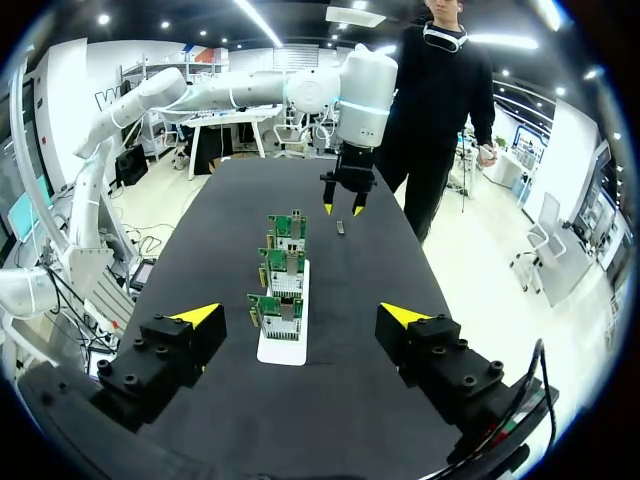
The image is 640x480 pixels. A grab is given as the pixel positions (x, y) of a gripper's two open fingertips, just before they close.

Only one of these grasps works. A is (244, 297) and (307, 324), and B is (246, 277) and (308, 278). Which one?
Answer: A

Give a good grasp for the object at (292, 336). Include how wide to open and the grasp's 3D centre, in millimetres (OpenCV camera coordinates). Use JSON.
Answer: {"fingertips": [[241, 308], [311, 311]], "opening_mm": 84, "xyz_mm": [-39, 92, 240]}

